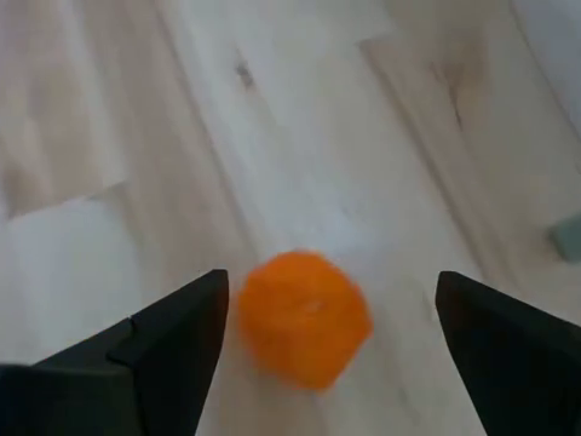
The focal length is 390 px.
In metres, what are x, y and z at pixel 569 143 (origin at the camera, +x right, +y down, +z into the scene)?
(0.120, -0.032, 0.166)

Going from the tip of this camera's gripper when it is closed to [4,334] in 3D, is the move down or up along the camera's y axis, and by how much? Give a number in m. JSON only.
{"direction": "down", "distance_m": 0.020}

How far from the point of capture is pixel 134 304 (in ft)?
0.45

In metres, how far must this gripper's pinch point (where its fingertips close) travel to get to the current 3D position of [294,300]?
0.02

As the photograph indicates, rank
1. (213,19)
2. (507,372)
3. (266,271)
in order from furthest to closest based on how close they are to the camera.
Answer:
(213,19)
(266,271)
(507,372)

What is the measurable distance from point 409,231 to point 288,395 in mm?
74

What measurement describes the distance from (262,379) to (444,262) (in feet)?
0.26

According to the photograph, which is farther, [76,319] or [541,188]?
[541,188]

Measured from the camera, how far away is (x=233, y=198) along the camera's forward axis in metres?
0.15

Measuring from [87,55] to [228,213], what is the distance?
92mm

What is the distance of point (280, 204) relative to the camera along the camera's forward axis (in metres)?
0.15

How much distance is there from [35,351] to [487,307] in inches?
5.42

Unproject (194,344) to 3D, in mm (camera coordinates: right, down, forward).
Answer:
(-20, 26, 81)

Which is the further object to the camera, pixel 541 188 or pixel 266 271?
pixel 541 188

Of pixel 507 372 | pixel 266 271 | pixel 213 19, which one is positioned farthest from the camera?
pixel 213 19

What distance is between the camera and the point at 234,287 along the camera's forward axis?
141mm

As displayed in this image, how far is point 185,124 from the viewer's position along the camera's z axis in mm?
159

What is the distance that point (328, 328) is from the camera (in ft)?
0.39

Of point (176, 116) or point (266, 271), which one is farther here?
point (176, 116)

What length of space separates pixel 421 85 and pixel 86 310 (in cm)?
16.0

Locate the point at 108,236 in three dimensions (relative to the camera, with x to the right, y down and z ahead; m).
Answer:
(-0.066, 0.007, 0.144)

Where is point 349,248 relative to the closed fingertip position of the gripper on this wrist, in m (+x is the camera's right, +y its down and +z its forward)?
(0.009, -0.008, 0.039)

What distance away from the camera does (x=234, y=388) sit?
131mm

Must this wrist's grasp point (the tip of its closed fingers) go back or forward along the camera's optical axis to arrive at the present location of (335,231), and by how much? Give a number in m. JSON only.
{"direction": "forward", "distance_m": 0.040}

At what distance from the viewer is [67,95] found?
160 millimetres

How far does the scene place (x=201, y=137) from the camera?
0.517 ft
